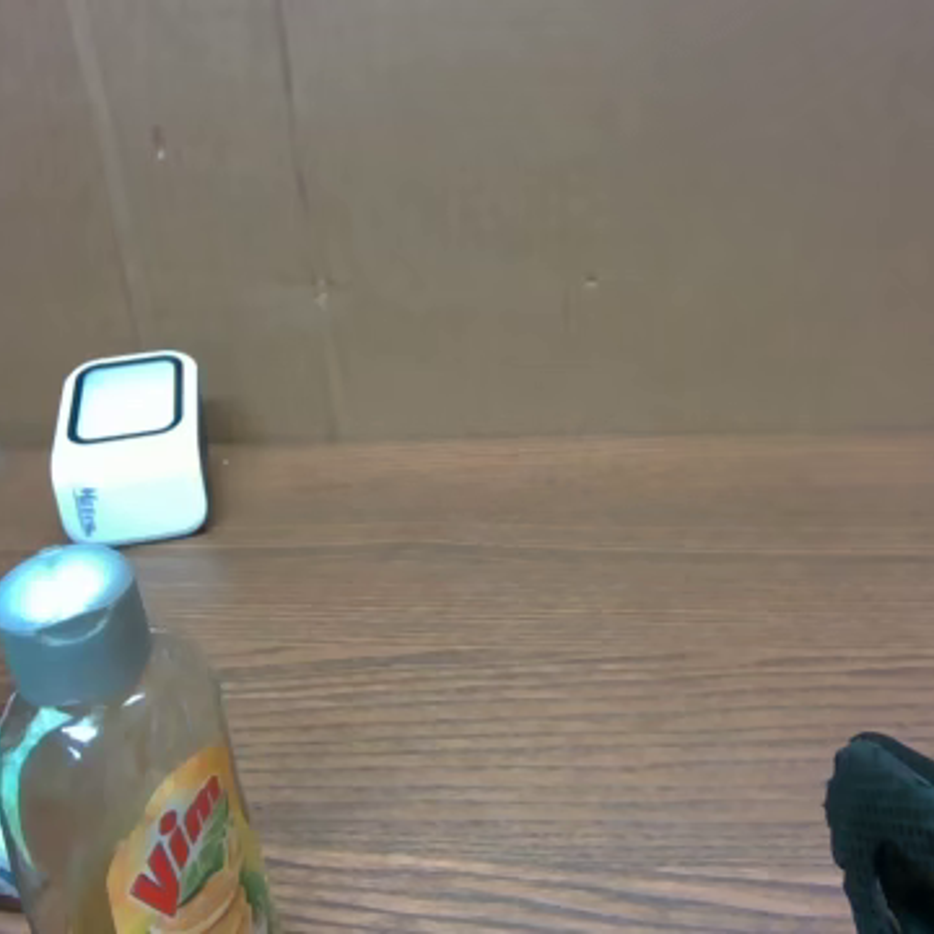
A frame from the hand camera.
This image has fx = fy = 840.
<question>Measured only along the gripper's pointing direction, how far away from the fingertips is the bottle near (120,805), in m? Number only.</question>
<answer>0.069</answer>
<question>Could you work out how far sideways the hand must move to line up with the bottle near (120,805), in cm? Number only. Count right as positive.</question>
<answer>-7.0</answer>
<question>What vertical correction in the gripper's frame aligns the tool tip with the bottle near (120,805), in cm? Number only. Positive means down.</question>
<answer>7.9</answer>
